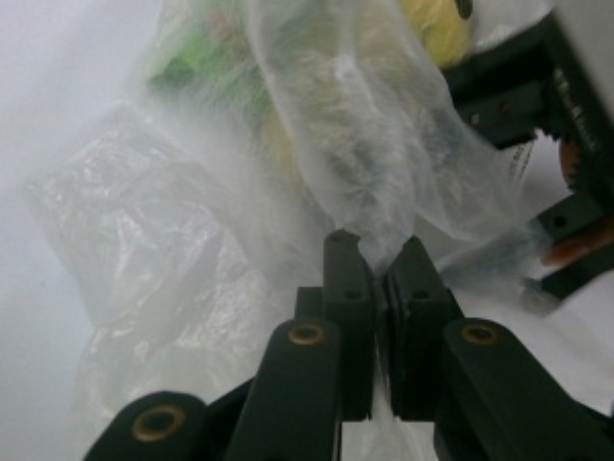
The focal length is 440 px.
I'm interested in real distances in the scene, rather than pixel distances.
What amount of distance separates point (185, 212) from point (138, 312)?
0.04 m

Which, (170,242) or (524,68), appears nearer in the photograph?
(524,68)

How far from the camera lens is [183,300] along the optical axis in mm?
180

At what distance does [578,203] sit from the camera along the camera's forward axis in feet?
0.50

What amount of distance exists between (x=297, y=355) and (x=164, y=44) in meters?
0.20

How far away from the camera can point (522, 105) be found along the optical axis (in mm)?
163

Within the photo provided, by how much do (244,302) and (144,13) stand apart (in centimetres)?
15.4

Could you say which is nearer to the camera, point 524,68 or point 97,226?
point 524,68

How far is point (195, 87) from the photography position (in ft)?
0.65

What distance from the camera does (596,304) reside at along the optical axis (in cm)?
22.8

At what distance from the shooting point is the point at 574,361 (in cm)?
21.5

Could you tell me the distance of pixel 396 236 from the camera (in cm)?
10.2

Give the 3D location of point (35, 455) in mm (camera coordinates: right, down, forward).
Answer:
(-99, 82, 163)

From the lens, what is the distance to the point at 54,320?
0.579 ft

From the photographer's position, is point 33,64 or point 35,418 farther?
point 33,64

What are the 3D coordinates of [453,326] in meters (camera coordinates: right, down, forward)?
(0.024, 0.016, 0.071)
